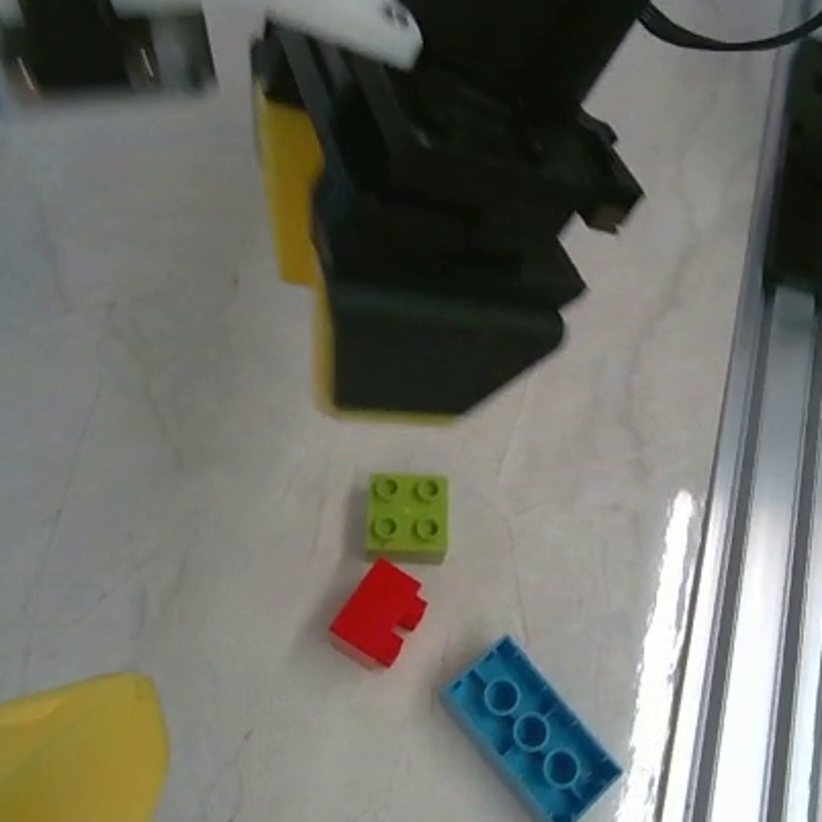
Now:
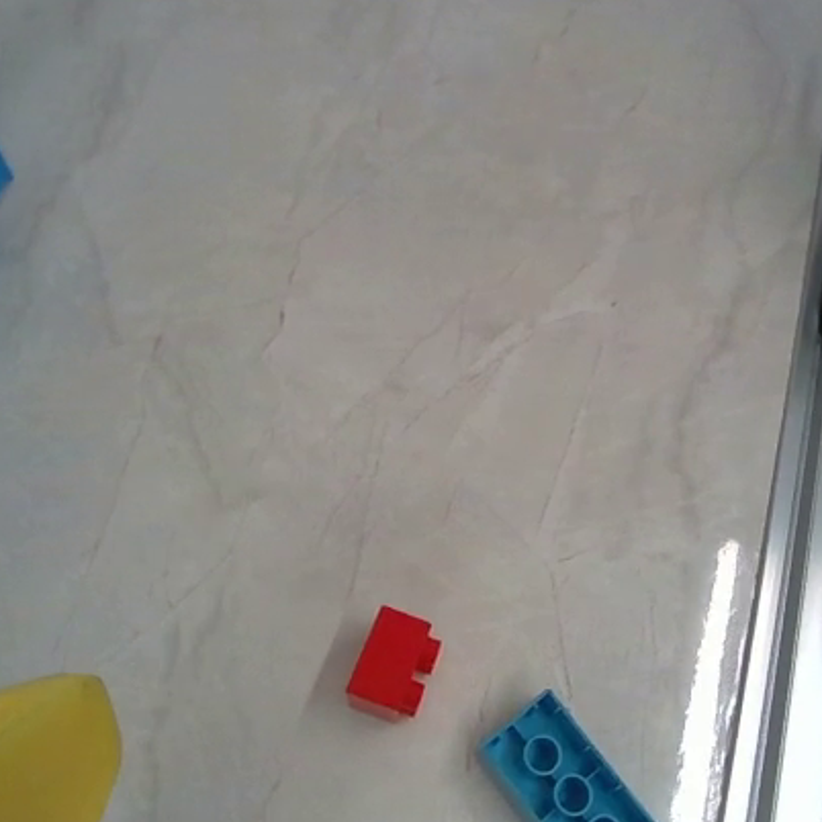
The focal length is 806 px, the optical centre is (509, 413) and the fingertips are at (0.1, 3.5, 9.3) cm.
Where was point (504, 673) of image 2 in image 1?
[464, 621]
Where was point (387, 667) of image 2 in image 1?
[372, 624]
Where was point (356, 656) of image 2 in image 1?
[333, 613]
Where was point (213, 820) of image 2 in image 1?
[188, 771]
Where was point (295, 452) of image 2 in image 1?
[255, 414]
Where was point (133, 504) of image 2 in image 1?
[94, 469]
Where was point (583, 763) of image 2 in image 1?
[541, 703]
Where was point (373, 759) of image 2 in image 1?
[341, 706]
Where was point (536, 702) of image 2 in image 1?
[495, 647]
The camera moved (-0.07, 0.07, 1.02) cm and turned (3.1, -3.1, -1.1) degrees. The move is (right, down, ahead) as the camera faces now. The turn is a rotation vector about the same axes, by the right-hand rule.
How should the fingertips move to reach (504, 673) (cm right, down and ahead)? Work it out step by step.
In image 1: (464, 621)
Lens distortion: small
Without the rotation = (464, 621) rotated by (-3.1, 3.1, 1.1) degrees = (503, 667)
Parallax in y = 667 − 673 = -6 px, too small to triangulate
Depth by eye ≈ 30.4 cm
Right of the camera = (x − centre x) × depth ÷ focal length = (504 − 509) × 30.4 ÷ 806 = -0.2 cm
Down from the camera = (y − centre y) × depth ÷ focal length = (673 − 413) × 30.4 ÷ 806 = 9.8 cm
From the fingertips = (right, down, depth) − fingertips = (-0.2, 9.8, 30.4) − (0.1, 3.5, 9.3) = (-0.3, 6.3, 21.1) cm
Would the fingertips close on that exact spot? no
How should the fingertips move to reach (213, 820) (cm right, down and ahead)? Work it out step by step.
In image 1: (188, 771)
Lens distortion: small, but the point shifts too little to triangulate reliably
Depth by eye ≈ 26.8 cm
Right of the camera ≈ -10.0 cm
Down from the camera ≈ 13.7 cm
From the fingertips = (right, down, depth) − fingertips = (-10.0, 13.7, 26.8) − (0.1, 3.5, 9.3) = (-10.1, 10.2, 17.5) cm
Would the fingertips close on that exact spot? no
